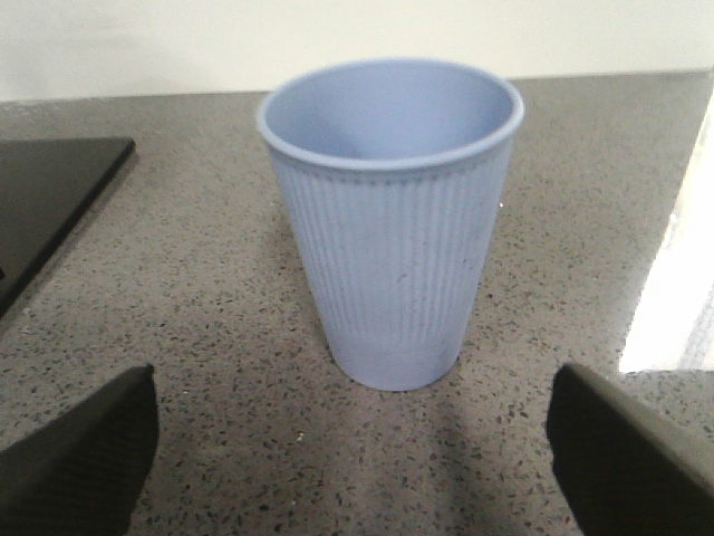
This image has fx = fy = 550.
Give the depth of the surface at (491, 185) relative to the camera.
About 15.4 cm from the camera.
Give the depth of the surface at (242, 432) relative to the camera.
About 20.5 cm from the camera.
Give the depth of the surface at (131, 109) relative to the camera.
About 46.2 cm from the camera.
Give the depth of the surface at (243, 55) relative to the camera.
About 46.5 cm from the camera.
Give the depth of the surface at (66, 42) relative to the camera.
About 46.2 cm from the camera.
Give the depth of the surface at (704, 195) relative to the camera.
About 31.9 cm from the camera.
